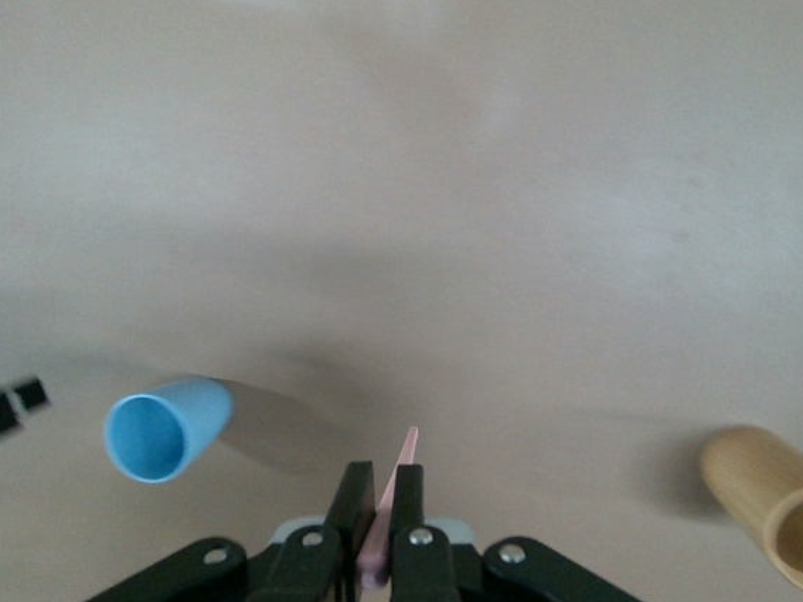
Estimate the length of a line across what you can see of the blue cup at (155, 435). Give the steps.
Actual span ≈ 11.5 cm
Endpoints: (107, 451), (232, 411)
Span in pixels = √((232 − 107)² + (451 − 411)²) = 131 px
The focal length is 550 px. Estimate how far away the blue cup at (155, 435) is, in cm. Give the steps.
Distance from the camera = focal length × actual span / span in pixels = 550 × 11.5 / 131 = 48.3 cm
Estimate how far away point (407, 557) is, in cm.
11.0
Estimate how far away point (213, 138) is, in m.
0.532
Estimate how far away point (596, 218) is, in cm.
49.2
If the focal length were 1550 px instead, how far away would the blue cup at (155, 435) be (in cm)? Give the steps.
Distance from the camera = focal length × actual span / span in pixels = 1550 × 11.5 / 131 = 136.1 cm
